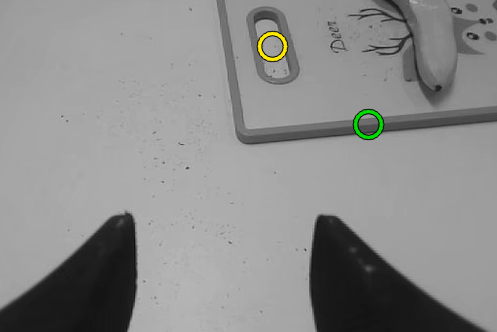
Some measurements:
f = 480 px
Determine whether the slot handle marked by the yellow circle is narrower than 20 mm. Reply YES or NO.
NO

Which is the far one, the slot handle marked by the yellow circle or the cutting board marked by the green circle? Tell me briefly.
Farther: the slot handle

